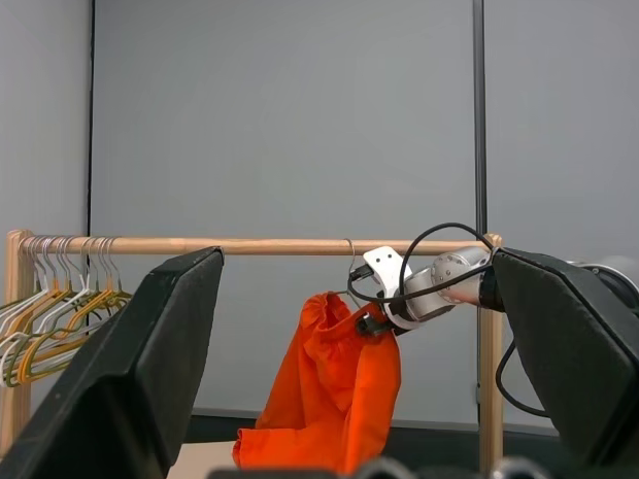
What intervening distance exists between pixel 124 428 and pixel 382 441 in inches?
18.41

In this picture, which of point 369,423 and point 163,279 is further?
point 369,423

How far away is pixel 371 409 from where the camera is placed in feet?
1.550

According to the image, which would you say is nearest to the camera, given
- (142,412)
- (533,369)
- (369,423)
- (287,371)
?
(142,412)

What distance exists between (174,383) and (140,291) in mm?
18

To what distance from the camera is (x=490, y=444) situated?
2.044 feet

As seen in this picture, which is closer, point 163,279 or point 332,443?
point 163,279

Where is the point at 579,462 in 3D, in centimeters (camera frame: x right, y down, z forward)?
(4.6, 4.0, 7.1)

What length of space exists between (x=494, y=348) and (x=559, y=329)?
561 mm

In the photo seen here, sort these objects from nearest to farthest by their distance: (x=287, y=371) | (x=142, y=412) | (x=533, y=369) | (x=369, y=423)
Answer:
(x=142, y=412), (x=533, y=369), (x=369, y=423), (x=287, y=371)

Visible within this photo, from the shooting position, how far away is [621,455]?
0.209ft

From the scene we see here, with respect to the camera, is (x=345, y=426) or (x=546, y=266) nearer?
(x=546, y=266)

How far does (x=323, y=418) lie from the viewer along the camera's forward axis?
1.936 feet

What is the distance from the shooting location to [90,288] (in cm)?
60.9

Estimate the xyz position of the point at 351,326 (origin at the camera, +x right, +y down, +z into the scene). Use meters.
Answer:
(0.044, 0.118, 0.555)

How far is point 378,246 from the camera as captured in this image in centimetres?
56.5

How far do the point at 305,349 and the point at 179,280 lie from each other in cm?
54.8

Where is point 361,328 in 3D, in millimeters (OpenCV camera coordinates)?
(53, 115, 527)

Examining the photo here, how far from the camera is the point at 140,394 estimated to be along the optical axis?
0.205 ft

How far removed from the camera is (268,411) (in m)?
0.650

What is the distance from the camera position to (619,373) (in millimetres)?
62

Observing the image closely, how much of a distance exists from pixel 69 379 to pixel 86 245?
622 mm
